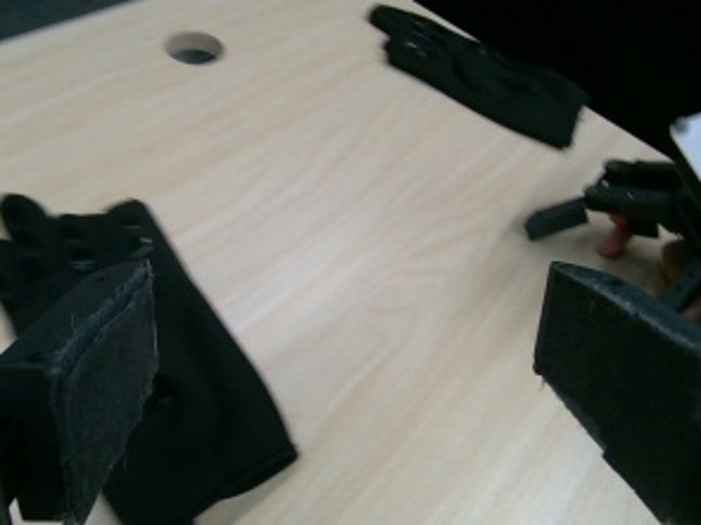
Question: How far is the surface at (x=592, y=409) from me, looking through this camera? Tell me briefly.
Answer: Close to 87 mm.

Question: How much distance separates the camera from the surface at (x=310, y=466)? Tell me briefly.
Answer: Around 255 mm.

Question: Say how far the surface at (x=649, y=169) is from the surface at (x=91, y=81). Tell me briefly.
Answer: That's roughly 394 mm.

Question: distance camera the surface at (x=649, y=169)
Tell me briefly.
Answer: Somewhere near 343 mm.

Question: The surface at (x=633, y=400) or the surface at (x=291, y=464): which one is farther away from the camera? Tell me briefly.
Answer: the surface at (x=291, y=464)

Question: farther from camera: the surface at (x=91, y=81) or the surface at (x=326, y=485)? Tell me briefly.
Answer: It's the surface at (x=91, y=81).

